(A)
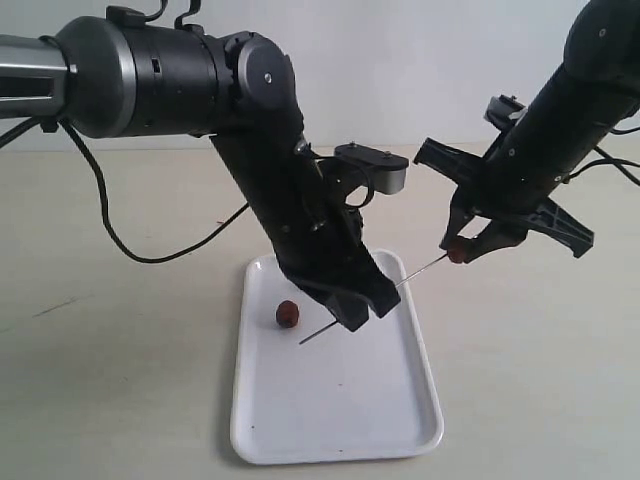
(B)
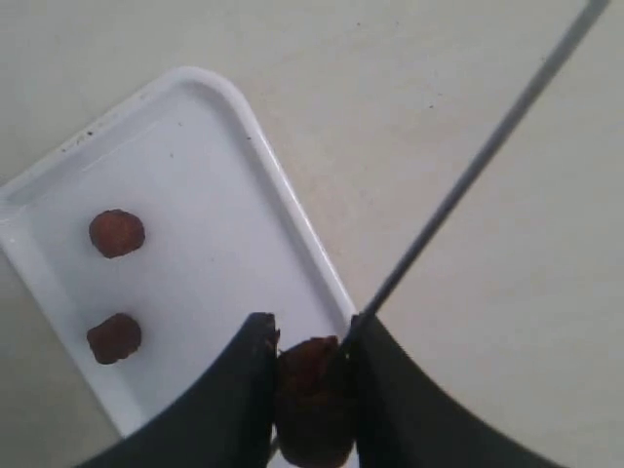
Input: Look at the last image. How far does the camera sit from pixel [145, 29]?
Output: 22.3 cm
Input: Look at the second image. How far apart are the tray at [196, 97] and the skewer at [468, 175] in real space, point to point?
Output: 12.5 cm
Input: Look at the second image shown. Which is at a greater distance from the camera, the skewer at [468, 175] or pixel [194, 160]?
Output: pixel [194, 160]
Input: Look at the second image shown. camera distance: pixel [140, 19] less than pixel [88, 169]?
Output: yep
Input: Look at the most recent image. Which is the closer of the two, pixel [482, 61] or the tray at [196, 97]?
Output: pixel [482, 61]
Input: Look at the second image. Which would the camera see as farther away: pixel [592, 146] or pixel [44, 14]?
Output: pixel [44, 14]
